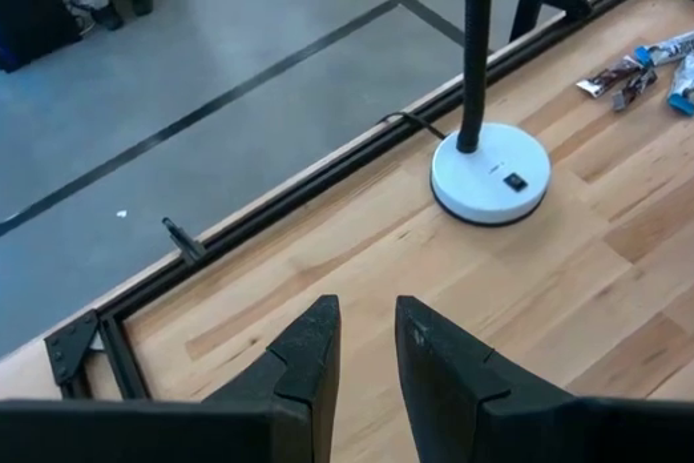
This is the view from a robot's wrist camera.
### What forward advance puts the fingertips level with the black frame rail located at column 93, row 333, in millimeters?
304 mm

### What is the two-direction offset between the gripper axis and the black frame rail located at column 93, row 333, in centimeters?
left by 26.8 cm / down by 19.4 cm

